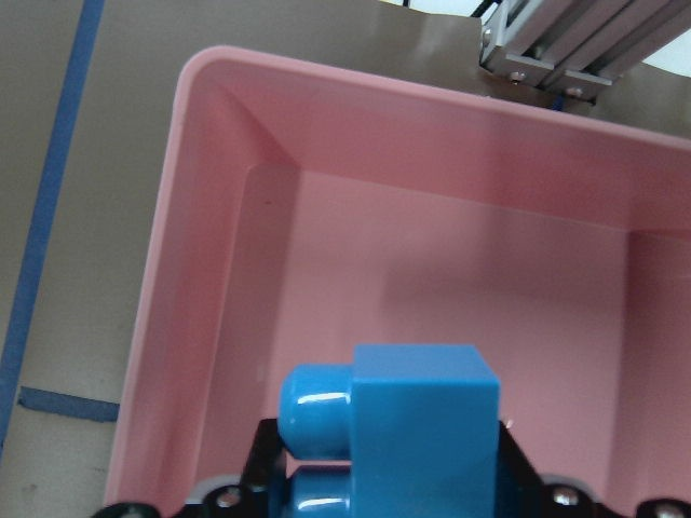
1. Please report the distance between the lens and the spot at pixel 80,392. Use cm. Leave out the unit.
24.8
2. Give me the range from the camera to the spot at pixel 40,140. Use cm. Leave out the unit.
25.4
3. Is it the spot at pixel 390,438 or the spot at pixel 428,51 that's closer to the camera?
spot at pixel 390,438
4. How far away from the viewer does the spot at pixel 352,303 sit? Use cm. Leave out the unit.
25.8
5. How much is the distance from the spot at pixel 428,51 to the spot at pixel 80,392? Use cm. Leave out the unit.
25.3
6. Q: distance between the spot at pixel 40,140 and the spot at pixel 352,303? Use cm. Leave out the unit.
17.9
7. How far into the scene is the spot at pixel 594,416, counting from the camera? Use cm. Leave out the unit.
26.6
